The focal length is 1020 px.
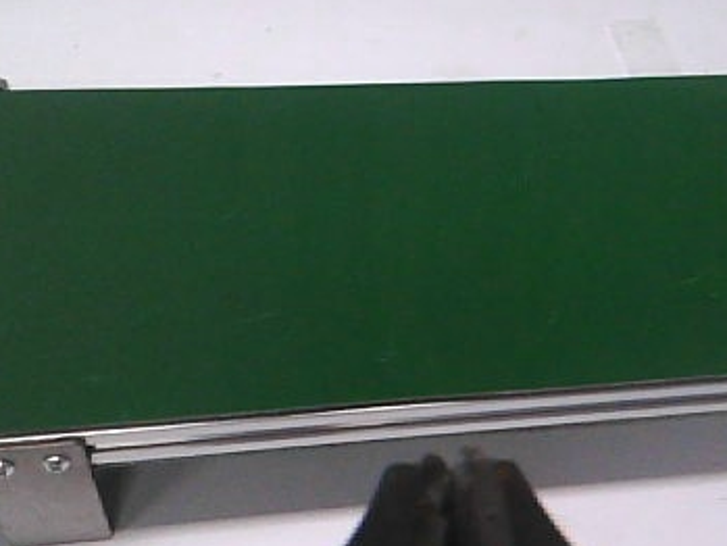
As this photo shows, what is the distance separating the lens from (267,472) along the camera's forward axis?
15.21 inches

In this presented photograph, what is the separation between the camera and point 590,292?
356 millimetres

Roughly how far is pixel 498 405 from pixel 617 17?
0.316 metres

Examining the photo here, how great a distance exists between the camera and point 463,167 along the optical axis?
39.1 centimetres

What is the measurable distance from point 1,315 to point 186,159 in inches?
3.48

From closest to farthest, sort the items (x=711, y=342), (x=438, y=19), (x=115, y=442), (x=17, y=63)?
(x=115, y=442)
(x=711, y=342)
(x=17, y=63)
(x=438, y=19)

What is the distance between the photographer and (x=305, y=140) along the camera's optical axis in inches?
15.55

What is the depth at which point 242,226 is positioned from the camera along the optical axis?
36.8 centimetres

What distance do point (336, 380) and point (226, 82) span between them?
233mm

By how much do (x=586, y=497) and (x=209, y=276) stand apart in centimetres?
16.4

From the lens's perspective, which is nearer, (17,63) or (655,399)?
(655,399)

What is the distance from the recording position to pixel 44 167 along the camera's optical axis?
1.246 ft

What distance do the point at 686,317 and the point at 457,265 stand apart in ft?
0.271

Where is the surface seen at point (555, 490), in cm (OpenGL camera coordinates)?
(7.4, -8.4, -38.7)

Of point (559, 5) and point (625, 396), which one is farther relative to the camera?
point (559, 5)

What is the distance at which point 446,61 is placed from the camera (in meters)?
0.534

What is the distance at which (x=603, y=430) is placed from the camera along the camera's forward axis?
40.2 cm

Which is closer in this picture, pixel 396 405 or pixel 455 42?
pixel 396 405

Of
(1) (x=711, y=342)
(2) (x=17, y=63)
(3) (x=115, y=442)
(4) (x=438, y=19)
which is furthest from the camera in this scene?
(4) (x=438, y=19)

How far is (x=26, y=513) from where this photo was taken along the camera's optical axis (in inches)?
13.51

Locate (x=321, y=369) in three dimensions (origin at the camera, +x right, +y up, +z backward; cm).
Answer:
(-1.3, -3.1, -33.1)

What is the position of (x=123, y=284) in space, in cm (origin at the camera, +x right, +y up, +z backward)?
(-7.9, -0.4, -34.9)

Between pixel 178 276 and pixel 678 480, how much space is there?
20.5 centimetres
